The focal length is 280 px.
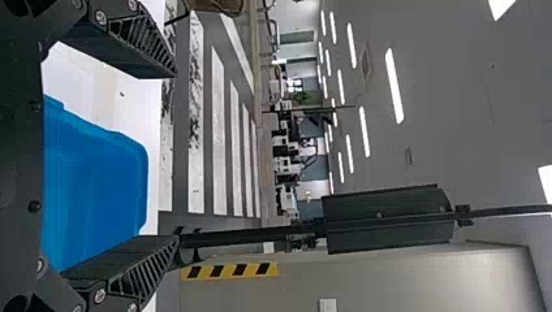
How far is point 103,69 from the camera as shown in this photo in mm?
468

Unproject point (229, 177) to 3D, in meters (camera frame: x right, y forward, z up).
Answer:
(-0.736, 4.162, -0.332)

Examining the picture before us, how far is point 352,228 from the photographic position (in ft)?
5.059

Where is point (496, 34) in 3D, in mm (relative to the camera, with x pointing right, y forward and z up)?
(1775, 2293, 989)

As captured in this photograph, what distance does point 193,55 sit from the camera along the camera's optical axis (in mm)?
3082

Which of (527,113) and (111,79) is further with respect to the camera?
(527,113)

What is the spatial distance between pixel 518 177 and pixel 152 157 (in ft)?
8.560

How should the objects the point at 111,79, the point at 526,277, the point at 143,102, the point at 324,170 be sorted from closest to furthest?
the point at 111,79, the point at 143,102, the point at 526,277, the point at 324,170

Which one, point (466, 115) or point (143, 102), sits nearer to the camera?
point (143, 102)

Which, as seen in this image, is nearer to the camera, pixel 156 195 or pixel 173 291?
pixel 156 195

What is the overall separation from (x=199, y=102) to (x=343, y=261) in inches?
87.31

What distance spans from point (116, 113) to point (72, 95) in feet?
0.317

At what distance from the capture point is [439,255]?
6.911 ft

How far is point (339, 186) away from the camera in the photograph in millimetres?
6424

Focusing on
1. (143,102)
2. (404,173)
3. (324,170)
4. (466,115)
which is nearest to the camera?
(143,102)

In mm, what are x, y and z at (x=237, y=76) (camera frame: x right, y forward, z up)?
(-794, 5308, 1486)

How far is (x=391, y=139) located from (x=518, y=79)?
2564 mm

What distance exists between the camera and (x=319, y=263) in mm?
2180

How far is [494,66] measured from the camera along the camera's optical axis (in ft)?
7.695

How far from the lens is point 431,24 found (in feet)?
10.693

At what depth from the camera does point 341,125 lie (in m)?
6.270

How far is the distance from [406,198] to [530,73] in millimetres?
1401

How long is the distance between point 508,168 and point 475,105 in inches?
26.15
